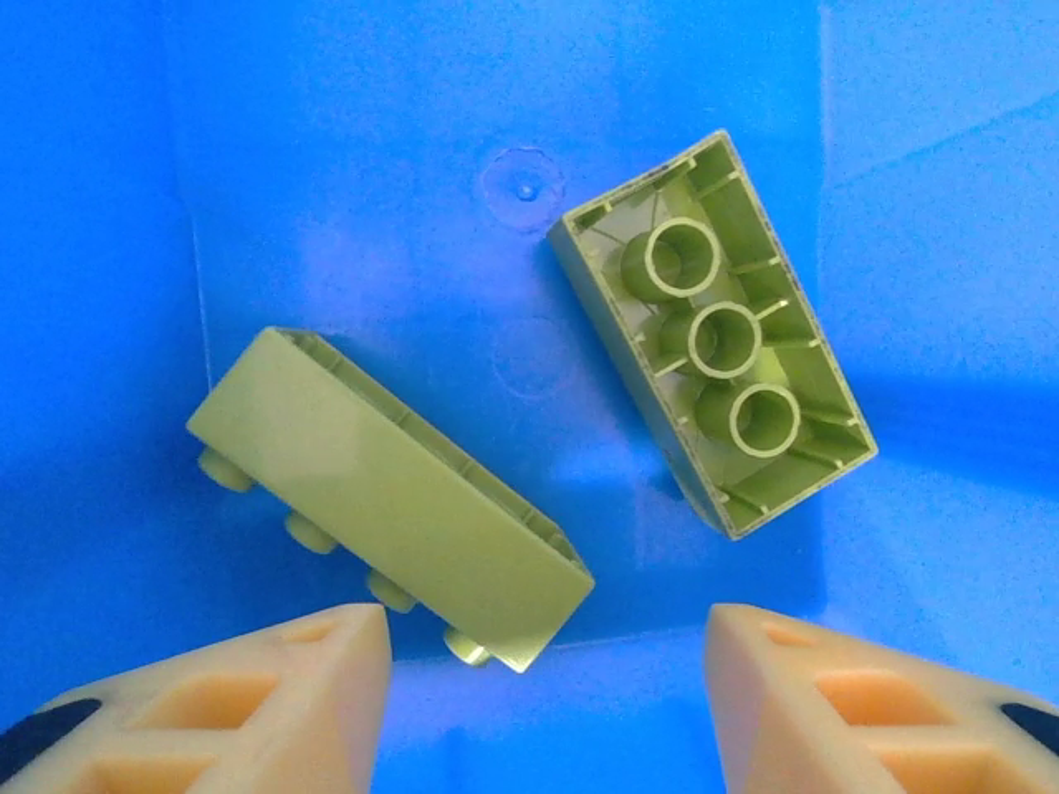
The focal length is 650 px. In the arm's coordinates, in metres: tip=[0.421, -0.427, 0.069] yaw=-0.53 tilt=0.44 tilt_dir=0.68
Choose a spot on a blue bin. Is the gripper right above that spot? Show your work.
Blue bin: pixel (348, 169)
Going straight down, the gripper lands at: (537, 619)
Error right in the image ≈ -0.031 m
Error up in the image ≈ 0.077 m
Image right, in the arm's axes = (cos(yaw), sin(yaw)) = (cos(-0.53), sin(-0.53)) = (0.863, -0.506)
Image up, in the arm's axes = (-sin(yaw), cos(yaw)) = (0.506, 0.863)
Move = error right × image right + error up × image up = -0.031 × (0.863, -0.506) + 0.077 × (0.506, 0.863) = (0.012, 0.082) m
Target = tip + move = (0.421, -0.427) + (0.012, 0.082) = (0.433, -0.345) m
Length of the move = √(0.012² + 0.082²) = 0.083 m
Lined up (within 0.02 m)? 0.083 ≥ 0.02, so no
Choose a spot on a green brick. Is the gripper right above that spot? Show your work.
Green brick: pixel (300, 422)
Going straight down, the gripper lands at: (537, 619)
Error right in the image ≈ -0.035 m
Error up in the image ≈ 0.032 m
Image right, in the arm's axes = (cos(yaw), sin(yaw)) = (cos(-0.53), sin(-0.53)) = (0.863, -0.506)
Image up, in the arm's axes = (-sin(yaw), cos(yaw)) = (0.506, 0.863)
Move = error right × image right + error up × image up = -0.035 × (0.863, -0.506) + 0.032 × (0.506, 0.863) = (-0.014, 0.045) m
Target = tip + move = (0.421, -0.427) + (-0.014, 0.045) = (0.407, -0.382) m
Length of the move = √((-0.014)² + 0.045²) = 0.047 m
Lined up (within 0.02 m)? 0.047 ≥ 0.02, so no
